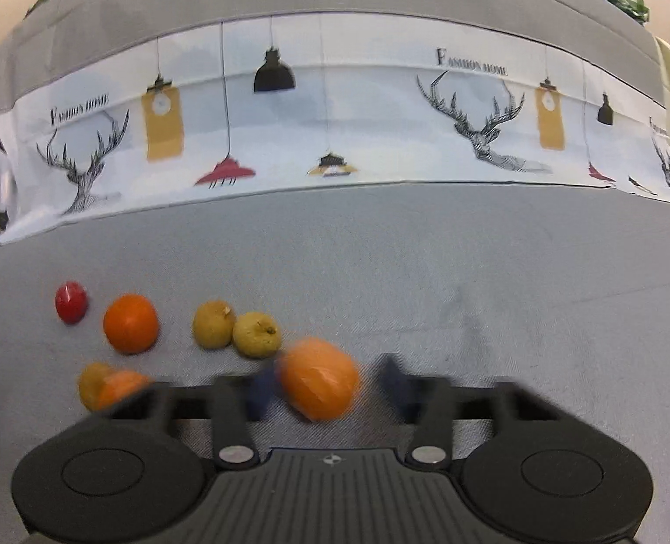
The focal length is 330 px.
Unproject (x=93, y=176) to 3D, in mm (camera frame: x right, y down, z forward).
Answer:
(-376, -153, 393)

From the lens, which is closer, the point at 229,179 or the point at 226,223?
the point at 226,223

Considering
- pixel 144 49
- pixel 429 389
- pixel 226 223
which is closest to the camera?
pixel 429 389

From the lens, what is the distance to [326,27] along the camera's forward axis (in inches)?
14.13

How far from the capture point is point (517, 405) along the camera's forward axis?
2.89 inches

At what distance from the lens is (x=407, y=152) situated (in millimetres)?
414

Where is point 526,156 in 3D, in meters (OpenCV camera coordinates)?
(0.300, -0.185, 0.429)

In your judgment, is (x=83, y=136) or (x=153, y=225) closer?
(x=153, y=225)

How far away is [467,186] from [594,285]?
18.6 cm

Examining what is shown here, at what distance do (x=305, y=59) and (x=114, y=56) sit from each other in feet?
0.98

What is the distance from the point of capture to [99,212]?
341 millimetres

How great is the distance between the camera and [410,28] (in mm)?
367

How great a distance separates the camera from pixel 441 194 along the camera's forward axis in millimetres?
326

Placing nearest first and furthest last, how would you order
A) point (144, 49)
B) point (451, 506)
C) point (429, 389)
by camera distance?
point (451, 506), point (429, 389), point (144, 49)

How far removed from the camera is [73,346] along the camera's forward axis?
174 mm

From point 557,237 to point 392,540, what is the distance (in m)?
0.32

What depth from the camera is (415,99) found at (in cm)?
41.1

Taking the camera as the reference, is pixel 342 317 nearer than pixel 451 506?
No

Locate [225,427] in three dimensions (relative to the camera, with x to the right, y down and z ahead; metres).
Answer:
(-0.025, 0.035, 0.066)

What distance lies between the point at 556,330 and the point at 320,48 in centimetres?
42.6

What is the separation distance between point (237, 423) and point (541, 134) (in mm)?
582

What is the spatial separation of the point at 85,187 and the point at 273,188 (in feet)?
1.08

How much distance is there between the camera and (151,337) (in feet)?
0.57
